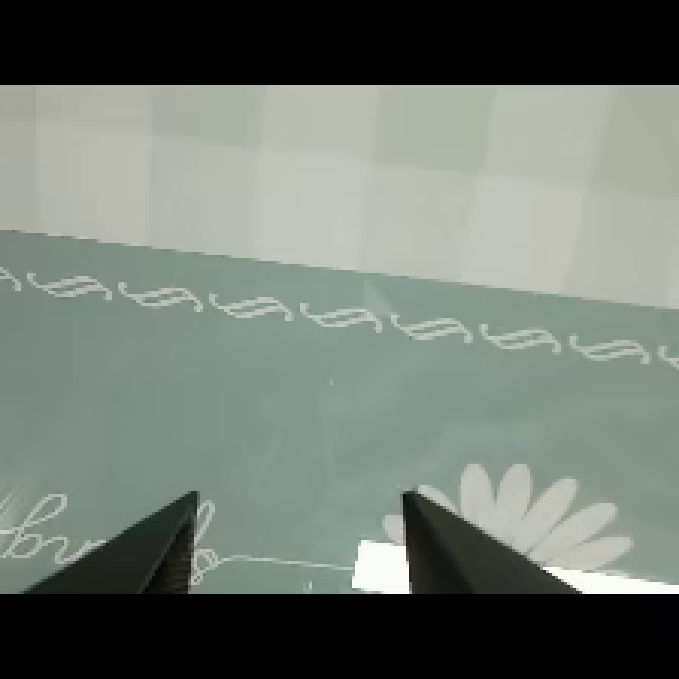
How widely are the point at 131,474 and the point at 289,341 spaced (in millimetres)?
91

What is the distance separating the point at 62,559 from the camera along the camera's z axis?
31.3 cm

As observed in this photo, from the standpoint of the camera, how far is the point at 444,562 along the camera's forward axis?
0.532 ft

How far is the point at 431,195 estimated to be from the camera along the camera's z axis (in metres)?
0.255

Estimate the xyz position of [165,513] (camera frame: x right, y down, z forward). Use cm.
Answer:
(-3.2, 3.4, 17.5)

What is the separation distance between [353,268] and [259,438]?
0.266ft

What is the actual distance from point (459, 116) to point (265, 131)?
0.225ft

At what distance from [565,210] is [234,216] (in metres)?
0.122

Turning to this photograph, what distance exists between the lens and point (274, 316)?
27.3cm

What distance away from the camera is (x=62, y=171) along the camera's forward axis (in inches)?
10.04

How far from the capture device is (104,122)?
0.248m

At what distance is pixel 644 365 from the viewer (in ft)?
0.903

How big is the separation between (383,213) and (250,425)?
0.101 meters

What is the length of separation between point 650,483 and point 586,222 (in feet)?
0.380

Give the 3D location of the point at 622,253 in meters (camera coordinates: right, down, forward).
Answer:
(0.123, -0.047, 0.260)

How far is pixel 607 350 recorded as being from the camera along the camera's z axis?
27.4 centimetres

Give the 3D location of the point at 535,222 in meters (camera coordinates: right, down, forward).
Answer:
(0.089, -0.057, 0.257)

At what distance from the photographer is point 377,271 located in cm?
26.6
